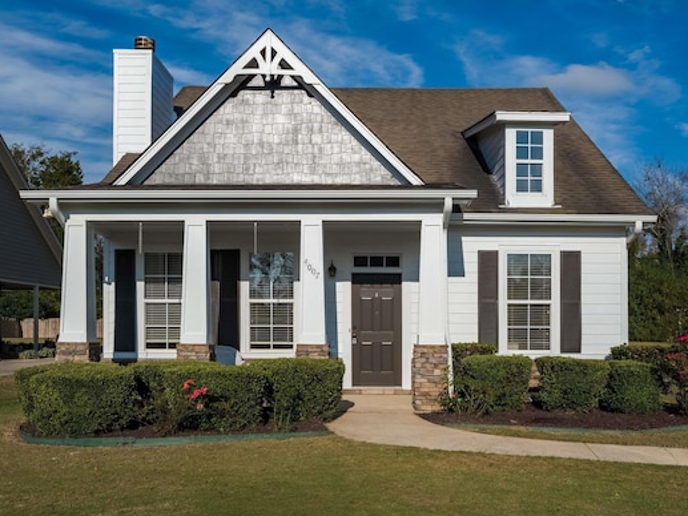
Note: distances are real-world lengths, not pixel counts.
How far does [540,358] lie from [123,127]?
10.1 m

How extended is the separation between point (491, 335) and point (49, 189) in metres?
8.21

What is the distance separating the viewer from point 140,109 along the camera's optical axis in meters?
16.0

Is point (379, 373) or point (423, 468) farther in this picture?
point (379, 373)

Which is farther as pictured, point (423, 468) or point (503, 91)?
point (503, 91)

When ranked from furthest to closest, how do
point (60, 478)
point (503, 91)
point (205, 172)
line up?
point (503, 91) > point (205, 172) > point (60, 478)

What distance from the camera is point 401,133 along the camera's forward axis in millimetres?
16945

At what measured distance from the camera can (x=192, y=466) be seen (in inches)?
312

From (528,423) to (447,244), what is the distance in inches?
177

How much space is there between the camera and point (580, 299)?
13.9 metres

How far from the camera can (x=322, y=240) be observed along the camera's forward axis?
12.8 metres

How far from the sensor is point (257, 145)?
43.7 feet

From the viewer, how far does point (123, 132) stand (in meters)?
16.2

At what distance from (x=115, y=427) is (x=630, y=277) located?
1496 cm

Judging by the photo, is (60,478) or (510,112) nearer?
(60,478)

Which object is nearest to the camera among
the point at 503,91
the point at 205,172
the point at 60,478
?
the point at 60,478

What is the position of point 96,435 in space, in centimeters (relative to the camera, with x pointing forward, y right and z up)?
(934, -310, -222)

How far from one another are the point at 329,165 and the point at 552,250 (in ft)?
14.9

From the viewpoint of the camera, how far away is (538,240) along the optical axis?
14103mm

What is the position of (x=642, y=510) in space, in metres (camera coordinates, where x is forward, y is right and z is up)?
(6.43, 2.58, -2.18)

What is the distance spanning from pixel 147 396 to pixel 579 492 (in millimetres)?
5687

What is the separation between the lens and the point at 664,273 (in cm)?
2082

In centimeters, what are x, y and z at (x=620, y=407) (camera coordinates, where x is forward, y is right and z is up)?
(1108, 412, -223)
